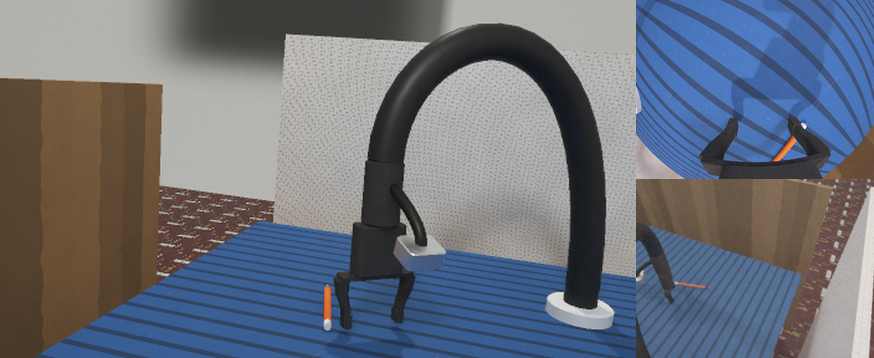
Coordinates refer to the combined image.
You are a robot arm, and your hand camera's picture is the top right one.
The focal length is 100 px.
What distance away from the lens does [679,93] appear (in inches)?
4.86

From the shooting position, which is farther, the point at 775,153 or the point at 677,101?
the point at 775,153

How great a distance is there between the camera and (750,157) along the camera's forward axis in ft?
0.499

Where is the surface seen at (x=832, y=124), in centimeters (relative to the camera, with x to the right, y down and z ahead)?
(13.3, 6.1, 13.3)

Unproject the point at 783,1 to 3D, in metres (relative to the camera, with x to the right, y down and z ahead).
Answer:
(0.035, -0.108, 0.089)

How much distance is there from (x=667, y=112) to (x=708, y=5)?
18.5 cm

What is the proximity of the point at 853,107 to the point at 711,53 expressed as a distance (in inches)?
9.74

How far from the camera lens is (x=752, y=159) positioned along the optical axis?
0.154 metres

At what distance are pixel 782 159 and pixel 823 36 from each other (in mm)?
209

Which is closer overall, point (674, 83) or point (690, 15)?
point (690, 15)

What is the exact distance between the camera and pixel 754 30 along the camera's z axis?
10.1cm

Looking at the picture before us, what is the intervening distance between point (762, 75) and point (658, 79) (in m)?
0.175

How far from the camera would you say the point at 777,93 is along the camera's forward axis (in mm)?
120

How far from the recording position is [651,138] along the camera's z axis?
0.166 m

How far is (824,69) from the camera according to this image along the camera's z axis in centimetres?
11.0

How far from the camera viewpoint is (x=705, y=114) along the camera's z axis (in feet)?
0.427

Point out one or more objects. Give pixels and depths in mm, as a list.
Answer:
- pen [787, 146]: 133 mm

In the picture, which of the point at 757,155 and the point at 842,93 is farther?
the point at 757,155
